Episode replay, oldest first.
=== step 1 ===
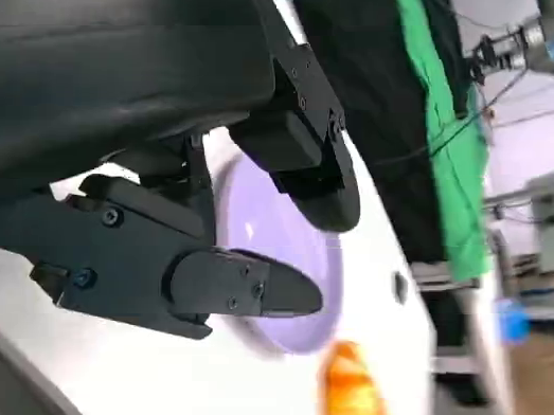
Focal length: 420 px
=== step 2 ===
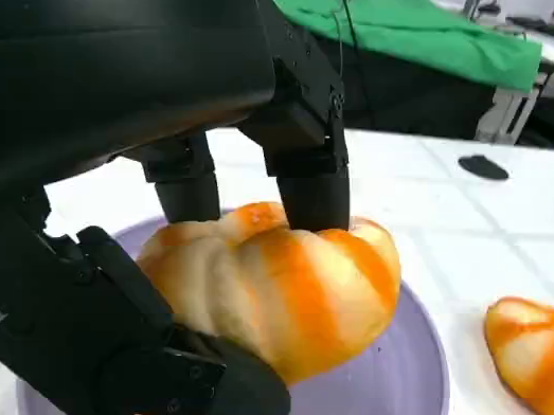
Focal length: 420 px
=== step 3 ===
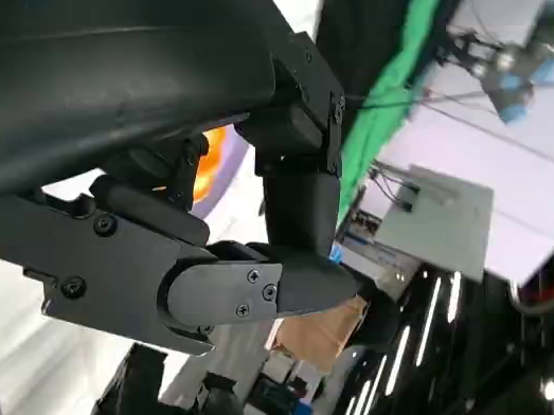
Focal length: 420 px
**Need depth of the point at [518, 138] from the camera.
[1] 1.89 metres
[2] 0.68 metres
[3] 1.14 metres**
1

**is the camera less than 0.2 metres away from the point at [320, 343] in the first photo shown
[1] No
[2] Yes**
1

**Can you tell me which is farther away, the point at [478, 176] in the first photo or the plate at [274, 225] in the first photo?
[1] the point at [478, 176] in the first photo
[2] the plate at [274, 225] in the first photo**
1

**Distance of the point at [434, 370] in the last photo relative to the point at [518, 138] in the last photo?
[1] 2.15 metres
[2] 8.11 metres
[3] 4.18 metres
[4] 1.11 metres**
3

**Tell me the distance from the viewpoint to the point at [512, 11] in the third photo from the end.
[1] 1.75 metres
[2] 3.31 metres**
1

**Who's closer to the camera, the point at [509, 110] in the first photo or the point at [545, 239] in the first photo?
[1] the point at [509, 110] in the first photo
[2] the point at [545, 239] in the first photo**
2

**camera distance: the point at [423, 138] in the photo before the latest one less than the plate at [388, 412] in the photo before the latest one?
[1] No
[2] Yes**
1

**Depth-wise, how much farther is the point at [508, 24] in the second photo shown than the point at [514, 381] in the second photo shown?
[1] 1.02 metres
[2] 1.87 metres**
1

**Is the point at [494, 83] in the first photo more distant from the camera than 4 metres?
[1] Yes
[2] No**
2

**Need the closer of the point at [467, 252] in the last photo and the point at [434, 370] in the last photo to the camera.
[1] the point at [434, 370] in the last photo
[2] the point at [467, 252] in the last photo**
2

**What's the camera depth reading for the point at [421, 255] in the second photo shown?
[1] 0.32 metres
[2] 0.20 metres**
1

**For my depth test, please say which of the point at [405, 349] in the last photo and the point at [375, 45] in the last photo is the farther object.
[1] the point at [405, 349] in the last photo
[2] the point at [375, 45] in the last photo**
1

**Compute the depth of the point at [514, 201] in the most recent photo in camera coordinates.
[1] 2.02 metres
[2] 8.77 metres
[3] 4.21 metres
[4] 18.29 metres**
1

